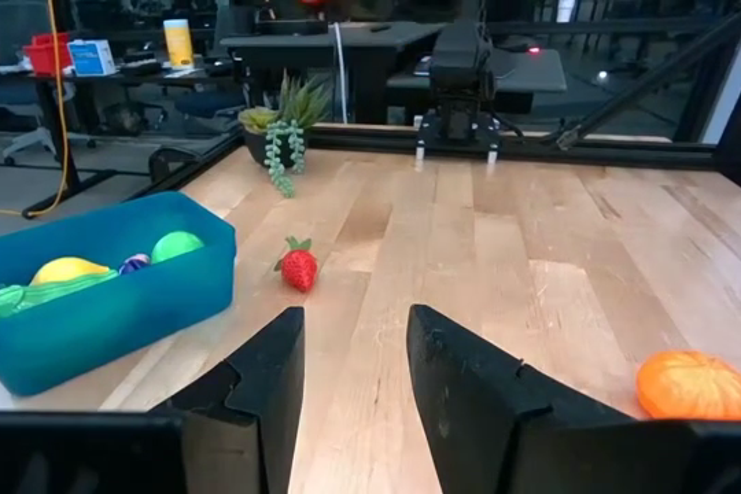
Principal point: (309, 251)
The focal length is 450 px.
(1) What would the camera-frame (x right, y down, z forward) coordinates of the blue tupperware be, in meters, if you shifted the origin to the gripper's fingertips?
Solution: (-0.181, 0.041, 0.168)
